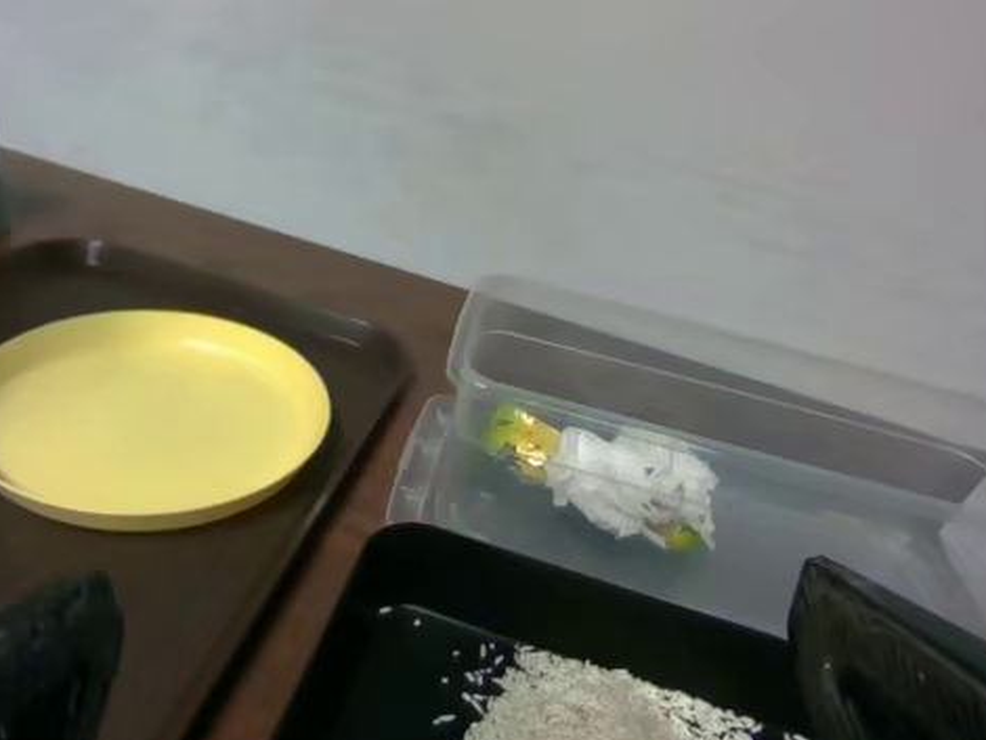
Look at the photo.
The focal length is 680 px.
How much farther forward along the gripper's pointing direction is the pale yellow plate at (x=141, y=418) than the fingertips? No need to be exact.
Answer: 10 in
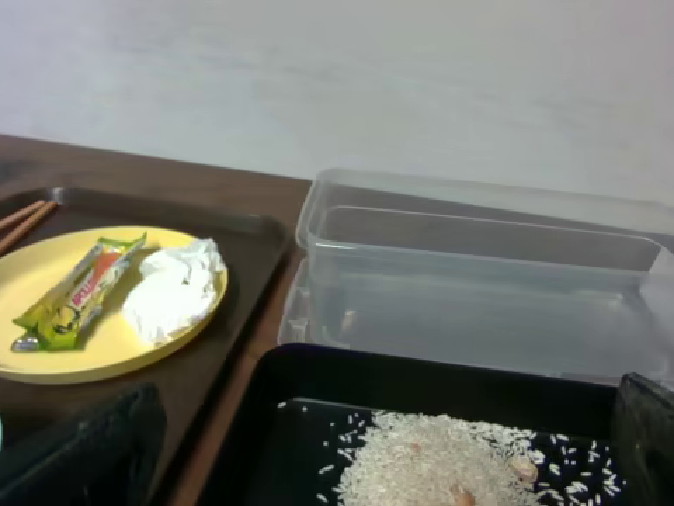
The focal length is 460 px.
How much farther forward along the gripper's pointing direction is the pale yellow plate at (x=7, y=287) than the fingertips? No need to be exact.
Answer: 9 in
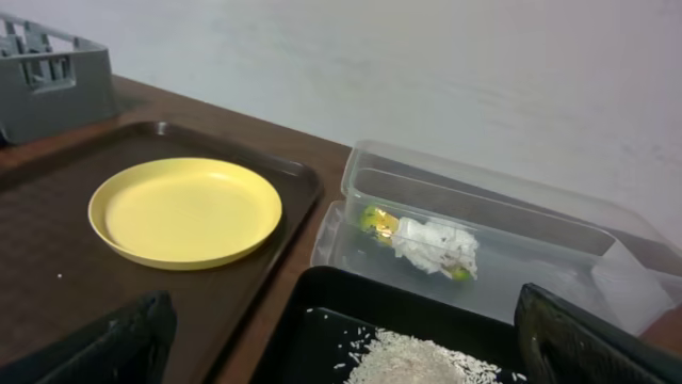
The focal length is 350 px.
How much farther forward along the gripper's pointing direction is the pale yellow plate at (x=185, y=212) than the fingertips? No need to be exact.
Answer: 10 in
